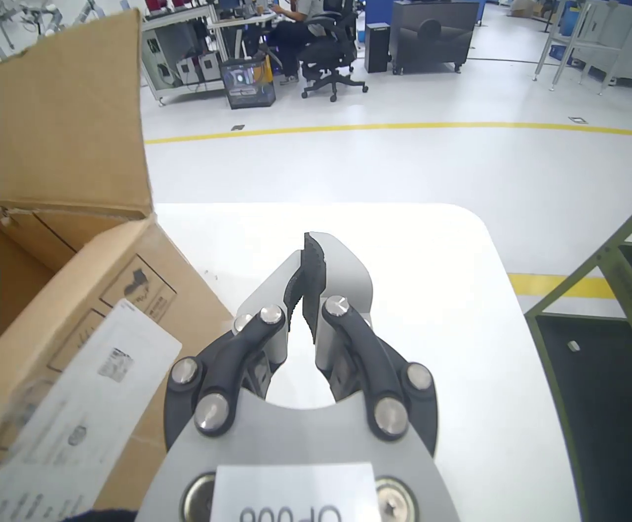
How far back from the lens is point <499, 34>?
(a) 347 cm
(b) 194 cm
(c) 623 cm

(a) 347 cm

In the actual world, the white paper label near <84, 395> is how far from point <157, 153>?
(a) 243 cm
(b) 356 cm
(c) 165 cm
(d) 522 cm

(a) 243 cm

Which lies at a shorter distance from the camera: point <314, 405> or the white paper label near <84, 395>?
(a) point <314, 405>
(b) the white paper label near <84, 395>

(b) the white paper label near <84, 395>

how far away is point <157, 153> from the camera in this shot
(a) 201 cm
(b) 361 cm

(a) 201 cm

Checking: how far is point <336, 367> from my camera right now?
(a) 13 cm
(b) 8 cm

(b) 8 cm

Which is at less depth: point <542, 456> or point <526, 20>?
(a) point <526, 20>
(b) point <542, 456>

(b) point <542, 456>

